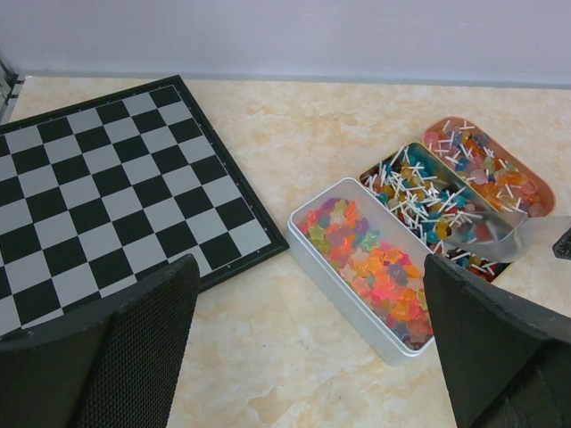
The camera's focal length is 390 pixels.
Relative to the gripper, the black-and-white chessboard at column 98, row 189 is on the left.
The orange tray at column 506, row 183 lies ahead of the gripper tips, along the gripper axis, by 27.5 centimeters.
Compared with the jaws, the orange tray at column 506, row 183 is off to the right.
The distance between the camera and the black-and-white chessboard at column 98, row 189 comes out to 44.3 centimeters.
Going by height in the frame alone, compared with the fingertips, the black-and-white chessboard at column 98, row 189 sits higher.
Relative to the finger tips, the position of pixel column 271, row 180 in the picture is higher.
